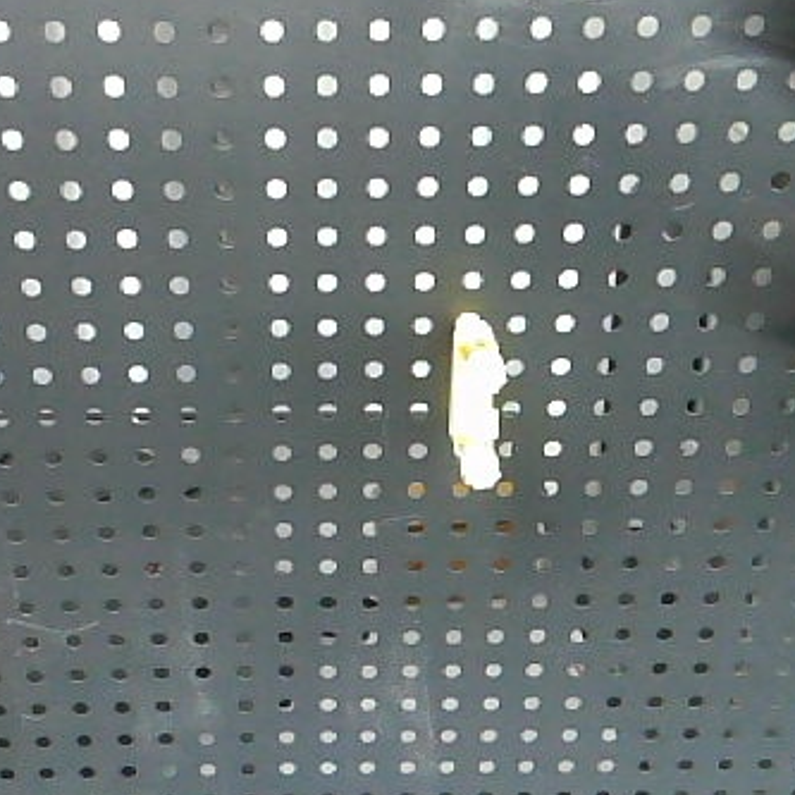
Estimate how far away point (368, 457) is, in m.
0.41
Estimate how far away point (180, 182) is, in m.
0.36
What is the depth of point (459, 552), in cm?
42.7
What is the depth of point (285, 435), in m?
0.41
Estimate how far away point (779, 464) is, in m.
0.42
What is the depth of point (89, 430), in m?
0.40
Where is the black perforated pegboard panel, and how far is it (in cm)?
(130, 414), 39.9 cm
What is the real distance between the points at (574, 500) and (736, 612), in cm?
8.2
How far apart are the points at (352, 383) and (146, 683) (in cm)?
14.7
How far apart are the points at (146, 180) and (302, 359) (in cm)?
7.8
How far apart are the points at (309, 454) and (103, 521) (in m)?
0.08
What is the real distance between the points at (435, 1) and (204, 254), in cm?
10.4
